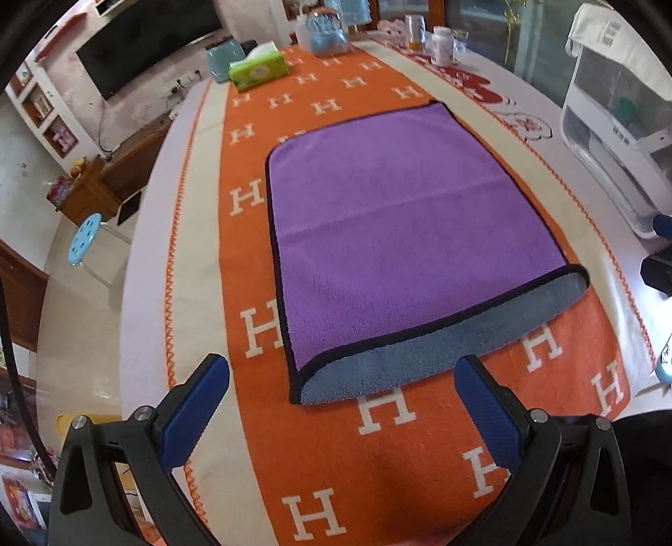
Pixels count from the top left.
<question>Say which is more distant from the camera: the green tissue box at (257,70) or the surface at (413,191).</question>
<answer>the green tissue box at (257,70)</answer>
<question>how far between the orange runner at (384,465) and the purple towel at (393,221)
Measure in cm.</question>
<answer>21.9 cm</answer>
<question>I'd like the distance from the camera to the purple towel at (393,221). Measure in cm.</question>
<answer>25.8 cm</answer>
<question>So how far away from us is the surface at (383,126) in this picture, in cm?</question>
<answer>33.5 cm</answer>
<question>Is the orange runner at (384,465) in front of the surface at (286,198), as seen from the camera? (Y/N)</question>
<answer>Y</answer>
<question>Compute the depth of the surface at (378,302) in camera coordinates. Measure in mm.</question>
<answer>222 mm</answer>
